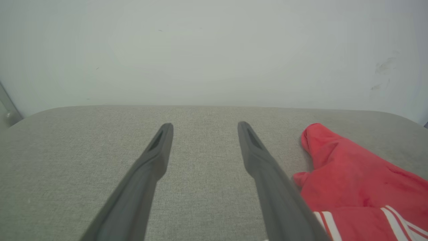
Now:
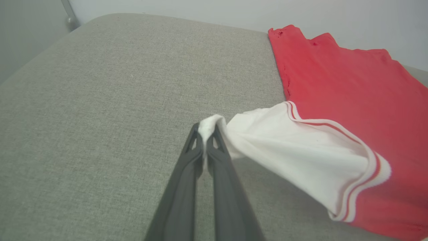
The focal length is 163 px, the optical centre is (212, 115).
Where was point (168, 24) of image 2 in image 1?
[97, 118]
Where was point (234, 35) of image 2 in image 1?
[165, 119]
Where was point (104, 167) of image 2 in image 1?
out of view
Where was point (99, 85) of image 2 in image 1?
out of view
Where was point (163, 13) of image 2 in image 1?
[106, 98]
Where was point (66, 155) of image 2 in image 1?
out of view
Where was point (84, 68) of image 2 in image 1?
out of view
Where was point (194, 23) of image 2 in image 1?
[127, 111]
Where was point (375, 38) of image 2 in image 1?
[305, 89]
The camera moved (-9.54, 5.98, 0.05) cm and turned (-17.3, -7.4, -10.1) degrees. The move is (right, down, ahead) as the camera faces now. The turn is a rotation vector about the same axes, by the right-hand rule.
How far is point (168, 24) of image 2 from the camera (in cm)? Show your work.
In image 1: (97, 118)
Lens distortion: small
Without the rotation = (97, 118) rotated by (17.3, 7.4, 10.1) degrees = (126, 51)
Disparity in x = 126 - 168 = -42 px
Pixels from centre = 126 - 212 = -86 px
Depth = (focal length * move right - pixels from centre * move ahead) / disparity = (163 * (-9.54) - (-86) * 0.05) / (-42) = (-1555.02 - (-4.3)) / (-42) = -1550.72 / (-42) = 36.9 cm
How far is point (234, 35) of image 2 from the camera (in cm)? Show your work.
In image 1: (165, 119)
Lens distortion: small
Without the rotation = (165, 119) rotated by (17.3, 7.4, 10.1) degrees = (190, 63)
Disparity in x = 190 - 234 = -44 px
Pixels from centre = 190 - 212 = -22 px
Depth = (focal length * move right - pixels from centre * move ahead) / disparity = (163 * (-9.54) - (-22) * 0.05) / (-44) = (-1555.02 - (-1.1)) / (-44) = -1553.92 / (-44) = 35.3 cm
